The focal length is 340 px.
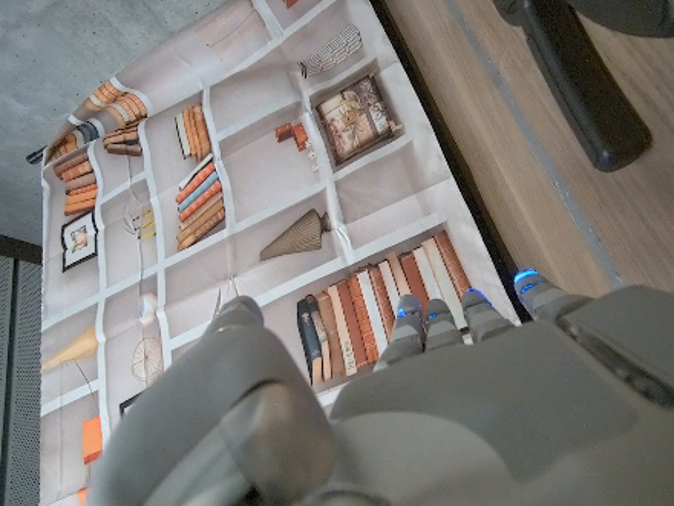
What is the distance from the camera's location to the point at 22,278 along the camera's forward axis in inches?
53.39

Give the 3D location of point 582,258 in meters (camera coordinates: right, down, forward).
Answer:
(0.195, 0.004, 0.258)

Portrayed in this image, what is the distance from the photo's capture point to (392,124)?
575mm

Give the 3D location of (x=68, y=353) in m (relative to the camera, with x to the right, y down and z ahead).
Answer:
(-0.510, 0.176, 0.671)

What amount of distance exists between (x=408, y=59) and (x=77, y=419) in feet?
2.740

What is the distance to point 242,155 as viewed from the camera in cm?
67.9

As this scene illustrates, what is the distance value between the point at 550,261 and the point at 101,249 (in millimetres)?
799

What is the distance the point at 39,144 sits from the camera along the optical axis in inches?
42.96

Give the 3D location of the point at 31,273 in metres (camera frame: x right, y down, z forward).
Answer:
(-1.185, 0.076, 1.386)

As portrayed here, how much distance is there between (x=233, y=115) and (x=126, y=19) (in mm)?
425

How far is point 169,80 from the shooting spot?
80.6cm

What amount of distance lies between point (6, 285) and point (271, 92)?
4.227 feet

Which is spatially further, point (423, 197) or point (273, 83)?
point (273, 83)

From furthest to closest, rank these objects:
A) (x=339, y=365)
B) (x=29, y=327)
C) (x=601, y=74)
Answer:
1. (x=29, y=327)
2. (x=339, y=365)
3. (x=601, y=74)

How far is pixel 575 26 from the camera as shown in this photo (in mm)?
173

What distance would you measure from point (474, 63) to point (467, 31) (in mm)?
27

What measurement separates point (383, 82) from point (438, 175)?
207 millimetres

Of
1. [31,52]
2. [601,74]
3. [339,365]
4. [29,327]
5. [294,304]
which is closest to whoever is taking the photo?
[601,74]

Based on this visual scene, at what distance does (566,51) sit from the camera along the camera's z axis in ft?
0.566

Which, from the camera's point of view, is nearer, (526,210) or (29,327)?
(526,210)

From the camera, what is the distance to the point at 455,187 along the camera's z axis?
49.2cm

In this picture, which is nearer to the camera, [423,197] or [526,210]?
[526,210]

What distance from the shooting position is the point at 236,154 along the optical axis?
68.5cm
